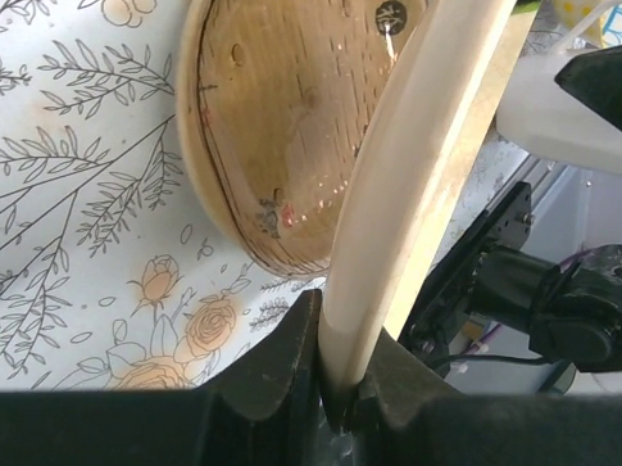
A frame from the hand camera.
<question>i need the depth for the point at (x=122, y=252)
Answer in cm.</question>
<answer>It's 19 centimeters away.</answer>
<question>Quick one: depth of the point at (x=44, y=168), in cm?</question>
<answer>Somewhere near 16 centimeters.</answer>
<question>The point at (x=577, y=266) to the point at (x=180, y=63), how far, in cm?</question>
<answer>Roughly 32 centimeters.</answer>
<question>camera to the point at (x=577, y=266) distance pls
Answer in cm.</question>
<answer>About 36 centimeters.</answer>
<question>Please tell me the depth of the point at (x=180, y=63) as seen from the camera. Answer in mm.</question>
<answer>171 millimeters.</answer>
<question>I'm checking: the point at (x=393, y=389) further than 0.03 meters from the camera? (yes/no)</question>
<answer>Yes</answer>
